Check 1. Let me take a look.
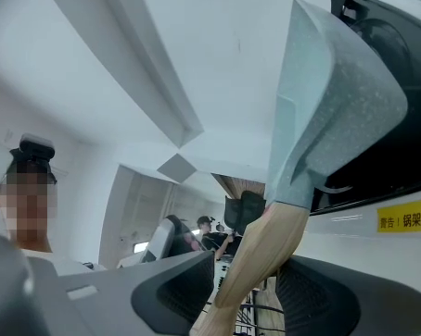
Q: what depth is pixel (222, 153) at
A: 881 mm
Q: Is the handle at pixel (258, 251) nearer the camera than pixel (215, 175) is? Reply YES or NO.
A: YES
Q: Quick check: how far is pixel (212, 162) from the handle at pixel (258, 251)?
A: 912 mm
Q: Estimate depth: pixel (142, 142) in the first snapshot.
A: 1066 mm
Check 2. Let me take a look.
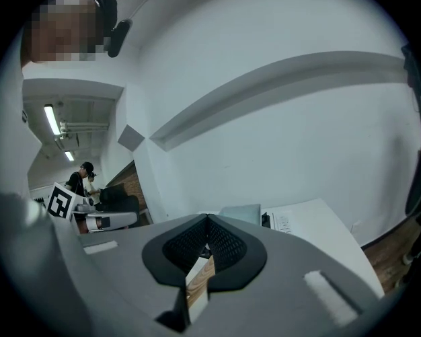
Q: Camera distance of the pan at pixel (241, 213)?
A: 372 mm
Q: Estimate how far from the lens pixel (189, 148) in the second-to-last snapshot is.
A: 959 mm
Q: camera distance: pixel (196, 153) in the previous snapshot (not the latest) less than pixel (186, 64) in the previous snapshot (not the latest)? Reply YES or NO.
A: NO
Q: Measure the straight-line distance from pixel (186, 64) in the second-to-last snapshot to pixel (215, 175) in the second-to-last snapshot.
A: 1320 mm
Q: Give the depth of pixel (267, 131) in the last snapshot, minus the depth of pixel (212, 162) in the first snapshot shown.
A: -470 mm
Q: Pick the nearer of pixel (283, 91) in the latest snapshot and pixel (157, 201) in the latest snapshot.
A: pixel (283, 91) in the latest snapshot
